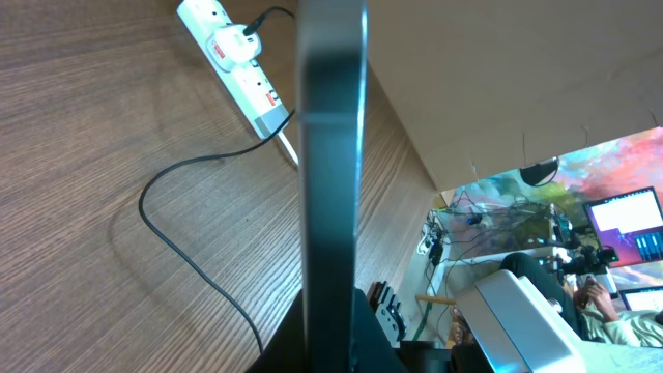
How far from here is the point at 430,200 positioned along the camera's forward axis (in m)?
0.85

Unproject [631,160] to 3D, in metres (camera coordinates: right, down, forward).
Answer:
(1.716, -0.158, 1.903)

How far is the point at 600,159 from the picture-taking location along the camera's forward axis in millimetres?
1963

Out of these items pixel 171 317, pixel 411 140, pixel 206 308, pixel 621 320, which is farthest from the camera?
pixel 621 320

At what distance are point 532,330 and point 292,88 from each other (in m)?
0.53

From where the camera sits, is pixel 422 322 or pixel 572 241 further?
pixel 422 322

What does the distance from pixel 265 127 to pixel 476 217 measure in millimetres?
2350

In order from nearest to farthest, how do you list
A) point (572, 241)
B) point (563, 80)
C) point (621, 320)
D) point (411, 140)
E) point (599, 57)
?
point (599, 57) → point (563, 80) → point (411, 140) → point (621, 320) → point (572, 241)

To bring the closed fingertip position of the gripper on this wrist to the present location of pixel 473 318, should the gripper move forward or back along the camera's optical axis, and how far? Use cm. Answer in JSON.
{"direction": "forward", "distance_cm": 2.1}

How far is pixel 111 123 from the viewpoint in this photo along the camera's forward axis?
0.34 m

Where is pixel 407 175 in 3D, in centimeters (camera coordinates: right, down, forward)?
(17.7, -2.8, 78.8)

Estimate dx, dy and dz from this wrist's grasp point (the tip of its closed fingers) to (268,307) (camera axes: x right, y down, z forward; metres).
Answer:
(-0.079, 0.117, 0.328)

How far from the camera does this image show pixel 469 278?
2341 millimetres

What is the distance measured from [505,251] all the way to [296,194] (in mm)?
2204

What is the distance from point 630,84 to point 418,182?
1.407 feet

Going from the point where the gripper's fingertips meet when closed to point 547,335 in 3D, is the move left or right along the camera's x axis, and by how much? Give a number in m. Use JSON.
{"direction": "right", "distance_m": 0.067}

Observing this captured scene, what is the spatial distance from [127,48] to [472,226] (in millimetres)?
2518

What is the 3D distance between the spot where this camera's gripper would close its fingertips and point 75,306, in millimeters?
296

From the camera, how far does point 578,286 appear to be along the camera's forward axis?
5.348 ft

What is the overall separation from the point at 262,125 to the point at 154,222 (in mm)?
193

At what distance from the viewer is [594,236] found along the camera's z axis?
2.06m

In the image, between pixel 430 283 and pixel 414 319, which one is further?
pixel 430 283

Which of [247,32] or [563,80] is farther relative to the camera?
[563,80]

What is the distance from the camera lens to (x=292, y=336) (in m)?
0.07

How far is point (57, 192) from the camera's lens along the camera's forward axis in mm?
295

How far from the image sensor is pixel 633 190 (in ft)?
6.43

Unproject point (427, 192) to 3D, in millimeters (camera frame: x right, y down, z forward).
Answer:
(240, 11, 845)
